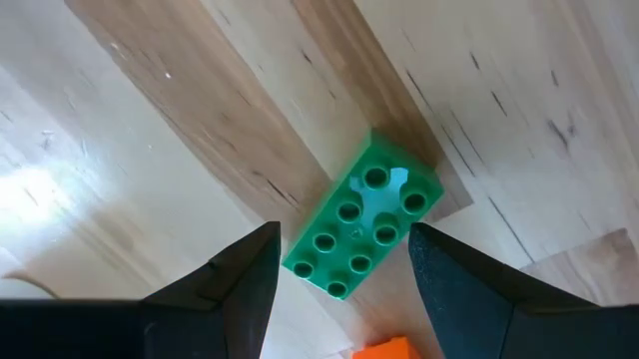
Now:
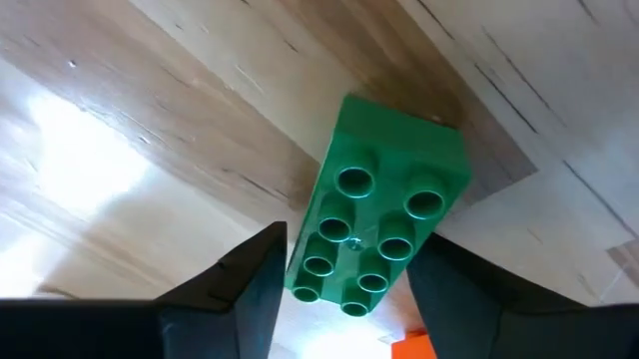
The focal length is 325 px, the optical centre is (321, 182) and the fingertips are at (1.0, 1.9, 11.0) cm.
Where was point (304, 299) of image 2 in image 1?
[299, 274]
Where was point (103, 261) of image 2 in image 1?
[102, 248]
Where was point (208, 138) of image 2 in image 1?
[252, 146]
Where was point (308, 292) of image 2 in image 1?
[306, 267]
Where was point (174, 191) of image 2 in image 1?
[206, 186]
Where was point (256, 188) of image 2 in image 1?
[275, 193]
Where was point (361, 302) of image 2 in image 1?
[344, 283]
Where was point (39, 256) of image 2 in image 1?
[34, 238]
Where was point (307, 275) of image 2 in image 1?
[309, 252]
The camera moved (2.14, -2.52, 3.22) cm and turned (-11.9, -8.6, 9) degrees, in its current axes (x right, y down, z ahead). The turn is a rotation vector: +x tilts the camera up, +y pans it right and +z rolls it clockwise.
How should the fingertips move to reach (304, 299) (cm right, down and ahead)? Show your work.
Same point in image 1: (299, 274)
Lens distortion: small
With the camera's turn undone = (299, 274) rotated by (11.9, 8.6, -9) degrees = (357, 203)
Shift in y = 203 - 299 = -96 px
Pixels from centre = 203 - 182 = 21 px
Depth = (focal length * move down - pixels from centre * move ahead) / shift = (325 * (-2.52) - 21 * 3.22) / (-96) = (-819 - 67.62) / (-96) = -886.62 / (-96) = 9.2 cm
Right of the camera = (x - centre x) * depth / focal length = (304 - 321) * 9.2 / 325 = -0.5 cm
Down from the camera = (y - centre y) * depth / focal length = (299 - 182) * 9.2 / 325 = 3.3 cm
Offset = (right, down, depth) - fingertips = (-0.5, 3.3, 9.2) - (1.0, 1.9, 11.0) = (-1.5, 1.4, -1.8) cm
Between the fingers? yes
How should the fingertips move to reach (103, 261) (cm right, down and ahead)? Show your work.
Same point in image 1: (102, 248)
Lens distortion: small
With the camera's turn undone = (102, 248) rotated by (11.9, 8.6, -9) degrees = (178, 203)
Shift in x = 178 - 103 = 75 px
Pixels from centre = 178 - 321 = -143 px
Depth = (focal length * move right - pixels from centre * move ahead) / shift = (325 * 2.14 - (-143) * 3.22) / 75 = (695.5 - (-460.46)) / 75 = 1155.96 / 75 = 15.4 cm
Right of the camera: about -10.5 cm
Down from the camera: about 3.8 cm
Offset = (right, down, depth) - fingertips = (-10.5, 3.8, 15.4) - (1.0, 1.9, 11.0) = (-11.5, 1.9, 4.4) cm
Between the fingers? no
